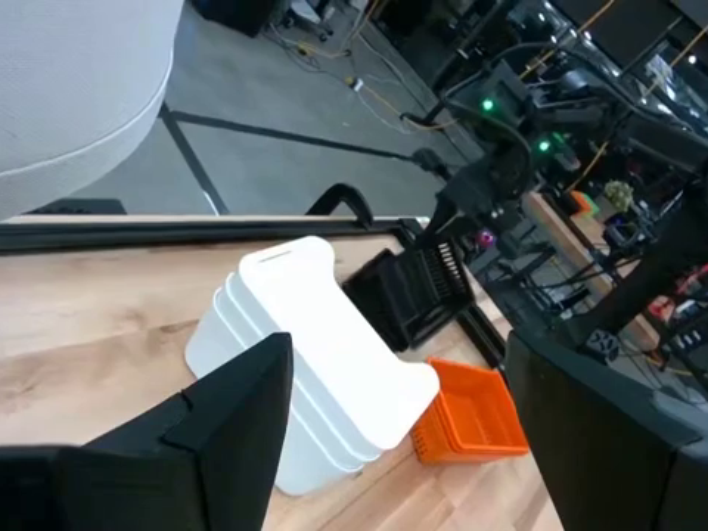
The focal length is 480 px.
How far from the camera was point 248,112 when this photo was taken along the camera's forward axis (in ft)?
9.306

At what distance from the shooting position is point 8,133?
4.26 inches

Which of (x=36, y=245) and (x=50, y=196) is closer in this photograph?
(x=50, y=196)

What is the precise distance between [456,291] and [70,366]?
0.466 m

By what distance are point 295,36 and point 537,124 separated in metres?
4.104

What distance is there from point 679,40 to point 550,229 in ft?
10.054

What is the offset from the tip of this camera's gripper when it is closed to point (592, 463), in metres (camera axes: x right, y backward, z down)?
(0.027, 0.036, 0.011)

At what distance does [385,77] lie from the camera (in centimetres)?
516.7

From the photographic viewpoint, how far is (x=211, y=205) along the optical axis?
2.075 m

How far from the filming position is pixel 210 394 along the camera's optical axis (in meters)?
0.074

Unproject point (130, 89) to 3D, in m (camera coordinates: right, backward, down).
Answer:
(-0.067, -0.144, -0.053)

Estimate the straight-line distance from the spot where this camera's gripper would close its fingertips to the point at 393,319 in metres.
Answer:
0.507

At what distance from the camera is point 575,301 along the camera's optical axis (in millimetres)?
3105

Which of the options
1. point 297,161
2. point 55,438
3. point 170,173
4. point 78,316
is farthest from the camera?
point 297,161

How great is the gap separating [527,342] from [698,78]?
4963mm

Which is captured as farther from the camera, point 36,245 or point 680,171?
point 680,171

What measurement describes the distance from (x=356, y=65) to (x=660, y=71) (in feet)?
8.925

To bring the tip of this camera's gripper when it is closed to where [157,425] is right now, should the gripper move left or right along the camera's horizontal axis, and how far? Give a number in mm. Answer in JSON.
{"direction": "left", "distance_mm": 37}

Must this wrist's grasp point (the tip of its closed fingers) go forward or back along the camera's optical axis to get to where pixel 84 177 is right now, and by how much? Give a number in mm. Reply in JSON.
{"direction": "forward", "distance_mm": 27}

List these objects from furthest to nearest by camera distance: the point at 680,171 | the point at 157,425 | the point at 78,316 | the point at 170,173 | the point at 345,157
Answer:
the point at 345,157 → the point at 170,173 → the point at 680,171 → the point at 78,316 → the point at 157,425

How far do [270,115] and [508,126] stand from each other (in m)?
2.682

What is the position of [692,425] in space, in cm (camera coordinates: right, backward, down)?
(4.5, -6.2, 2.1)

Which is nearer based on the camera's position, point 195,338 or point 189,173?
point 195,338

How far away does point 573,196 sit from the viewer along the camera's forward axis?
2414 mm

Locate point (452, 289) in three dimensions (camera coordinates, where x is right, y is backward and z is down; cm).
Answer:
(13.5, -65.9, 3.4)

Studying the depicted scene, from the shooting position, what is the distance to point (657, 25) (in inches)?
156.51

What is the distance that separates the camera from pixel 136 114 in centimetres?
15.1
